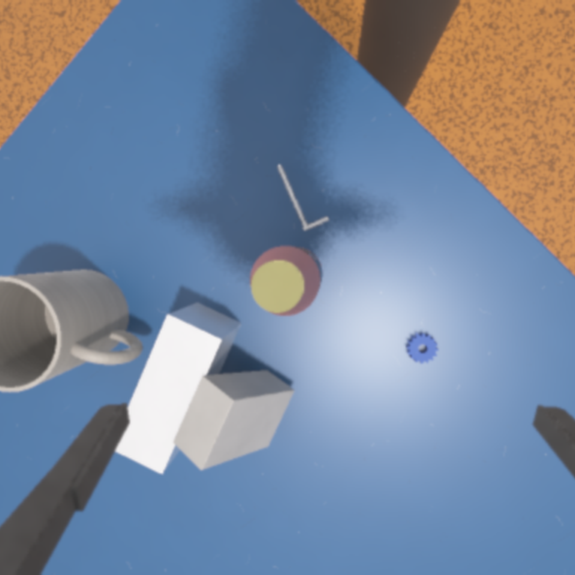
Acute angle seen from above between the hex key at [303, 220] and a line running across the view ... 66 degrees
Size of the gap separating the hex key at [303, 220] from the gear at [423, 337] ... 12 centimeters
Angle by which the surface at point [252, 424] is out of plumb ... 28 degrees
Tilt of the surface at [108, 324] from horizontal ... 89 degrees
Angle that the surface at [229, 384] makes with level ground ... 90 degrees
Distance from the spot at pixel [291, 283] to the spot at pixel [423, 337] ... 17 centimeters
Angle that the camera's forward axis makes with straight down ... 8 degrees
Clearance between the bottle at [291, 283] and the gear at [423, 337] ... 9 centimeters
